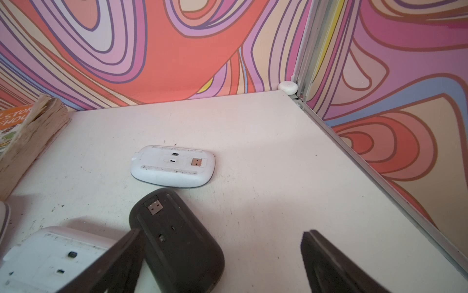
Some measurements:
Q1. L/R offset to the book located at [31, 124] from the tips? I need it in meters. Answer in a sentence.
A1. The sideways correction needed to align the end effector with the book located at [31, 124] is 0.301 meters to the left.

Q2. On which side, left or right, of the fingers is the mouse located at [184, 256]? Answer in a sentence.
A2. With respect to the fingers, the mouse located at [184, 256] is located on the left.

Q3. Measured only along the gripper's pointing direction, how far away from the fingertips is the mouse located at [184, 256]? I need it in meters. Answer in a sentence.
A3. The gripper's remaining advance to be level with the mouse located at [184, 256] is 0.023 meters.

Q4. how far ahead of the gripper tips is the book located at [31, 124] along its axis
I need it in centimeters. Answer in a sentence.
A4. The along-axis distance from the fingertips to the book located at [31, 124] works out to 17.4 centimeters.

